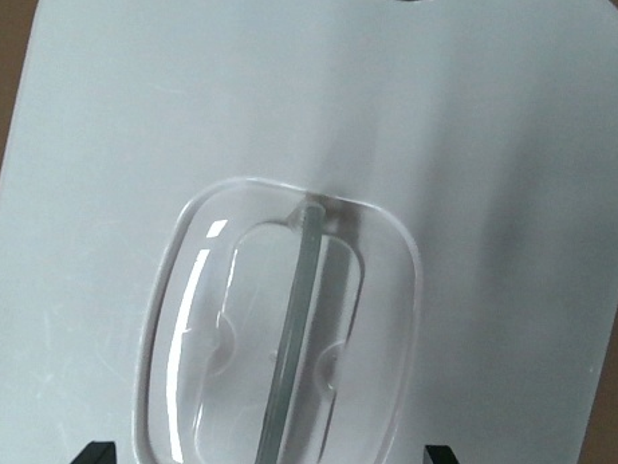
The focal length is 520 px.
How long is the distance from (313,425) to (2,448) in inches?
4.69

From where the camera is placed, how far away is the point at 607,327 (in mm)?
183

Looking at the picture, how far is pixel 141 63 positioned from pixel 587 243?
0.172m

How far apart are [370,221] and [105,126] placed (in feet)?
0.338

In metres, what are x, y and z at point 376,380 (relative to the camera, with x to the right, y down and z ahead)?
(0.025, 0.054, 0.188)

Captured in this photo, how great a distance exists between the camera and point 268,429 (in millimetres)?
180

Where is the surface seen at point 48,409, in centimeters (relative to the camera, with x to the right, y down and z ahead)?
(-9.7, 6.6, 18.9)

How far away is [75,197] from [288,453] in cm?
12.3

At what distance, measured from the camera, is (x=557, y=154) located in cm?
18.6

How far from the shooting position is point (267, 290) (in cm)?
18.8

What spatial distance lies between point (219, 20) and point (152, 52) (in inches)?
1.06

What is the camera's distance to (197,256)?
0.191 meters

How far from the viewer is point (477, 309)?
187 millimetres

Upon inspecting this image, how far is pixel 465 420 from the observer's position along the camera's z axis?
0.183 metres

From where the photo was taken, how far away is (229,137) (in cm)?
19.0

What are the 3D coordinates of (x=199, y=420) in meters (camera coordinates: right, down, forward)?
(-0.041, 0.071, 0.190)

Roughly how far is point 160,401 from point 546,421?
0.465ft

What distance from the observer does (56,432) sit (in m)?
0.189
